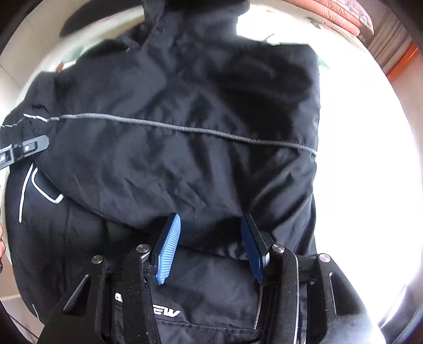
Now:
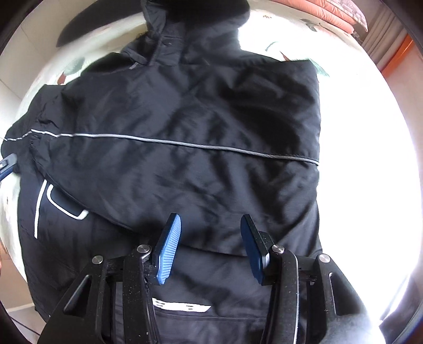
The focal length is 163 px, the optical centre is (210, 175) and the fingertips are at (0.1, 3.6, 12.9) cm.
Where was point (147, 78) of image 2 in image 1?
[135, 60]
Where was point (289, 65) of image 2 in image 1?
[285, 47]
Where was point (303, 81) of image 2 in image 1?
[300, 62]
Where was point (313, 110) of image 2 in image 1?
[311, 92]
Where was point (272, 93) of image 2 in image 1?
[264, 74]
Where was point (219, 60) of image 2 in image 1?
[213, 44]
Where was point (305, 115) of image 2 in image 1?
[301, 97]
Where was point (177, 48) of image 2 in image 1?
[171, 34]
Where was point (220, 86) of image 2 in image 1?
[210, 68]
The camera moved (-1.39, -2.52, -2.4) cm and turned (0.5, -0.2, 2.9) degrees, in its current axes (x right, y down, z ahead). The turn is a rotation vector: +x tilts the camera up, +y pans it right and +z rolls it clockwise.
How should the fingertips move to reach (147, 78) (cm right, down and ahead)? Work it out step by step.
Same point in image 1: (135, 60)
Lens distortion: too large to triangulate
Estimated depth ≈ 18.5 cm
Right of the camera ≈ -8.8 cm
Down from the camera ≈ -13.5 cm
Offset = (right, down, depth) − fingertips = (-8.8, -13.5, 18.5) − (0.1, 3.6, 12.9) = (-8.9, -17.1, 5.6) cm
Between the fingers? no
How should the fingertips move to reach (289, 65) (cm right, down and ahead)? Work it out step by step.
Same point in image 1: (285, 47)
Lens distortion: too large to triangulate
Estimated depth ≈ 15.9 cm
Right of the camera ≈ 10.4 cm
Down from the camera ≈ -14.5 cm
Offset = (right, down, depth) − fingertips = (10.4, -14.5, 15.9) − (0.1, 3.6, 12.9) = (10.3, -18.1, 3.0) cm
Between the fingers? no
